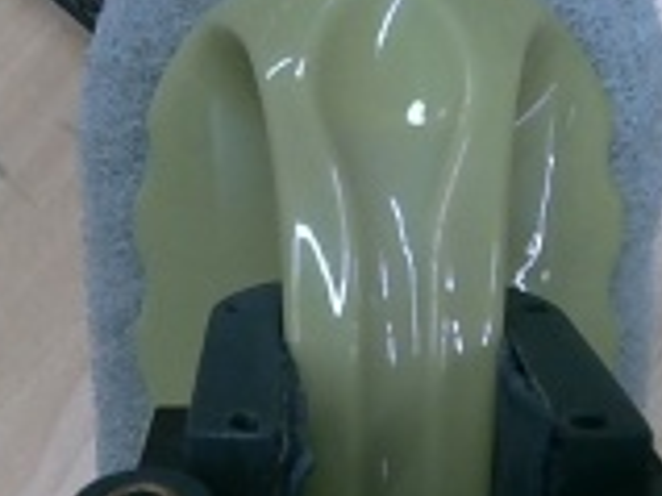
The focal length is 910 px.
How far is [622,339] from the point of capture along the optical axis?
0.394 feet

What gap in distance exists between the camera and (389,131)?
9.1 centimetres

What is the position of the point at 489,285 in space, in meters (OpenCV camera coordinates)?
(0.015, 0.004, 0.089)

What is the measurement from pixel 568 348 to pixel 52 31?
19.7cm

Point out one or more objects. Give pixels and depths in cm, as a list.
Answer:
- scrubber (385, 256): 8.9 cm

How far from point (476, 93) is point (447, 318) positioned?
0.02 metres

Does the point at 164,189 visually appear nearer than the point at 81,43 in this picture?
Yes

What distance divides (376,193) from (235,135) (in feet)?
0.07

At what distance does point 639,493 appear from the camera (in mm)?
76

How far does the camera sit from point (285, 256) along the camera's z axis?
89 millimetres

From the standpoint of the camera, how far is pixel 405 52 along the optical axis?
9.2 centimetres

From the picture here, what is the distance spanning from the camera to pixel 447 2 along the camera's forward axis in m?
0.09

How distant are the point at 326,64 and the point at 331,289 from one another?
0.074 ft

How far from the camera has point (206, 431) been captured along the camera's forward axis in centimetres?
7.4

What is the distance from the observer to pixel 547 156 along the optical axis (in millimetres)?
106

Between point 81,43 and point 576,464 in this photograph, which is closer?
point 576,464

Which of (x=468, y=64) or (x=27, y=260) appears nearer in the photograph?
(x=468, y=64)

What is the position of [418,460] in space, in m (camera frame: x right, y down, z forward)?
(0.008, 0.021, 0.087)
